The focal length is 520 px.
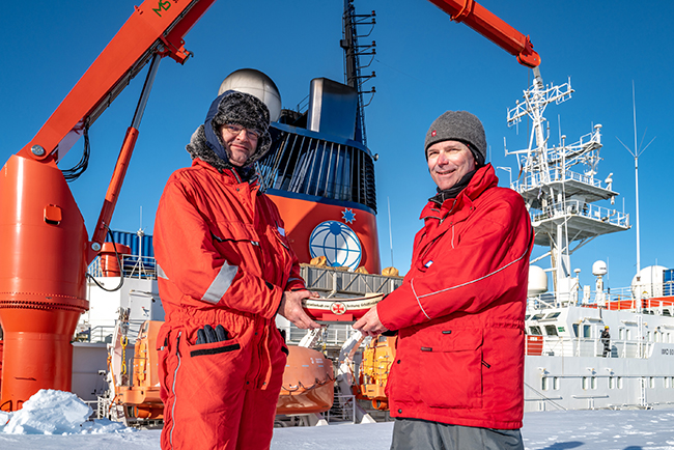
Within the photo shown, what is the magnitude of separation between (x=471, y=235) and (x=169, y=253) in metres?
1.34

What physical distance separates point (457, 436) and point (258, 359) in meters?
0.93

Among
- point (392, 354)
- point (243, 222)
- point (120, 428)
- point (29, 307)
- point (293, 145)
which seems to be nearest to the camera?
point (243, 222)

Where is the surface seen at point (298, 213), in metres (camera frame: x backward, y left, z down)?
(-15.69, 1.16, -0.36)

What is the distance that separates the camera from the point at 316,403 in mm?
10141

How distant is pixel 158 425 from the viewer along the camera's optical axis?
436 inches

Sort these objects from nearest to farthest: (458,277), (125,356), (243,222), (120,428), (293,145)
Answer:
1. (458,277)
2. (243,222)
3. (120,428)
4. (125,356)
5. (293,145)

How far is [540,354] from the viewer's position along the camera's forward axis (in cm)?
1719

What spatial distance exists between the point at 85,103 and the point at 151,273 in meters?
8.04

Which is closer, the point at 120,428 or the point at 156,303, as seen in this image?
the point at 120,428

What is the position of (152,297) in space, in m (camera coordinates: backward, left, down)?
(-13.16, 4.62, 1.81)

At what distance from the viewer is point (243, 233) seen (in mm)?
2543

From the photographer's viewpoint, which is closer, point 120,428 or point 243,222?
point 243,222

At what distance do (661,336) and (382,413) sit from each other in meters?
14.2

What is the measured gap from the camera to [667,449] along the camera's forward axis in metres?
4.24

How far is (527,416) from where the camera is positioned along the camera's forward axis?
7297mm

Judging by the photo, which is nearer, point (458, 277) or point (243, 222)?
point (458, 277)

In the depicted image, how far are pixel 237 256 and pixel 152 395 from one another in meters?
7.15

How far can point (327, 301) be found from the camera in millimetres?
2510

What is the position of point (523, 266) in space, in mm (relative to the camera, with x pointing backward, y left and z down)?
(-2324, -825, 186)

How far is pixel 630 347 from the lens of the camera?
20250 millimetres

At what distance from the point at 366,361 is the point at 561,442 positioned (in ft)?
27.7

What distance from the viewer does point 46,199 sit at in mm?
7969
